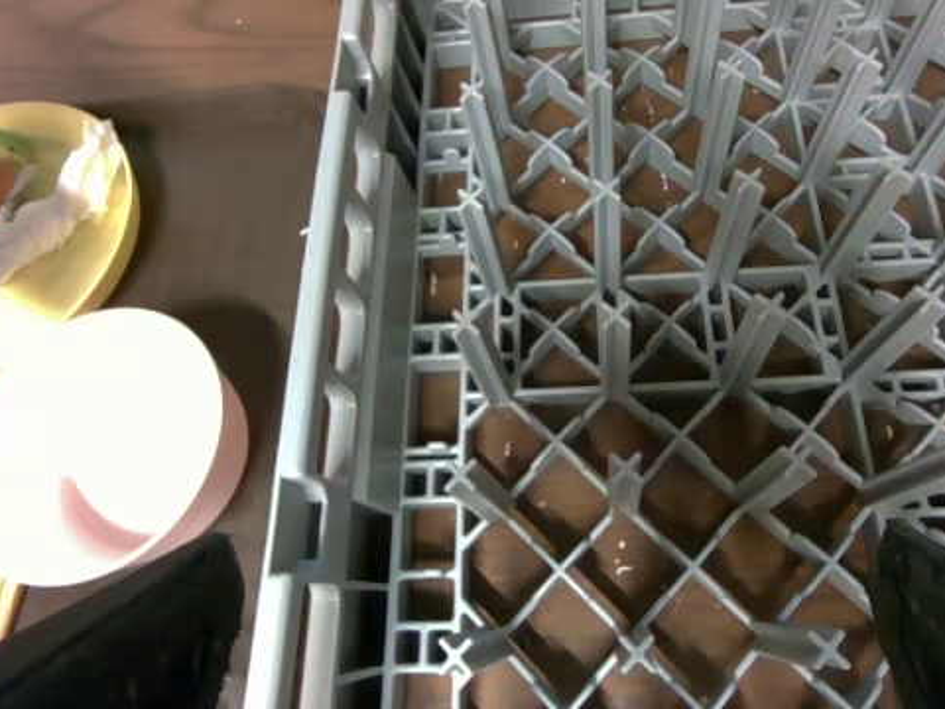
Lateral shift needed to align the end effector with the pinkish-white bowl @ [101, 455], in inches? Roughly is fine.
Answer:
Roughly 9 in left.
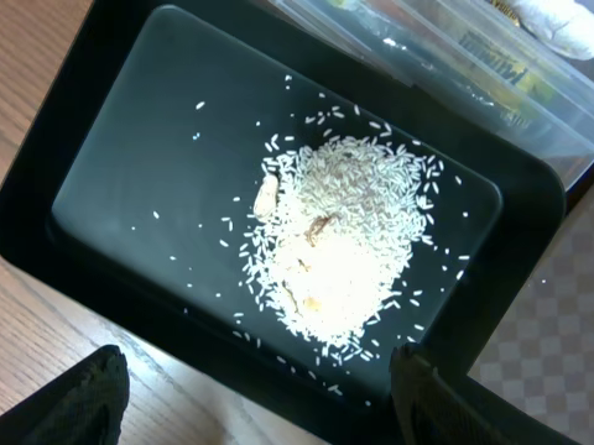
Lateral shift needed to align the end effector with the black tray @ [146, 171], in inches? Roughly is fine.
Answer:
Roughly 3 in left.
